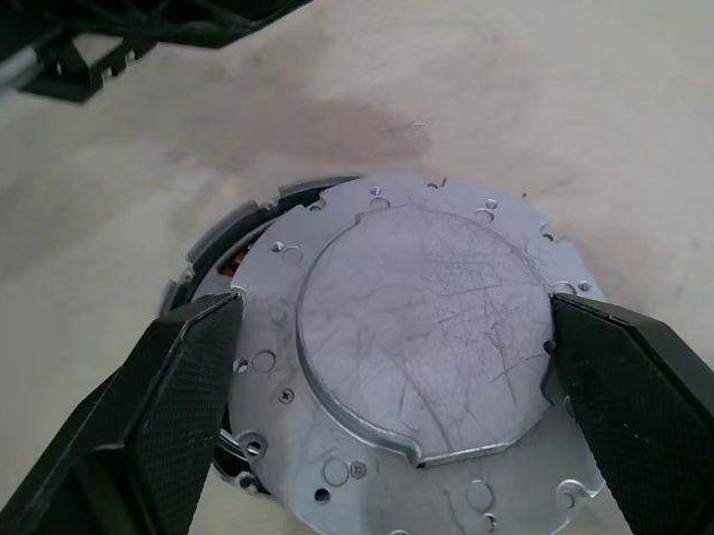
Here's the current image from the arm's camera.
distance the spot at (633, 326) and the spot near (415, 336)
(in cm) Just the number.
3.9
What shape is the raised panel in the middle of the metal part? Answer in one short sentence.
The raised panel is roughly circular.
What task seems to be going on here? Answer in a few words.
Gripping a silvery metal plate
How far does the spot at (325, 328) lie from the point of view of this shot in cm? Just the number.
9.2
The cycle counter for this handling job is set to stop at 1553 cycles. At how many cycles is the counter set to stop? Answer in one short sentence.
The counter is set to stop at 1553 cycles.
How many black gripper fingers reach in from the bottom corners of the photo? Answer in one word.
Two
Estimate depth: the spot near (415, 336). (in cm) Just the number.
9.2
